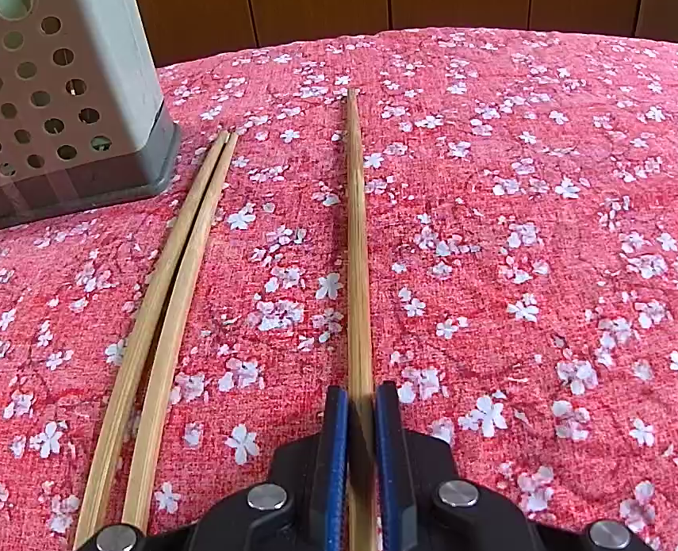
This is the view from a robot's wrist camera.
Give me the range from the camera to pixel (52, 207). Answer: 20.3 cm
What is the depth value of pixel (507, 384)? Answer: 12.8 cm
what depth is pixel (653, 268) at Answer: 14.9 cm
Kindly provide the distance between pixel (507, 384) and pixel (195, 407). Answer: 8.9 cm
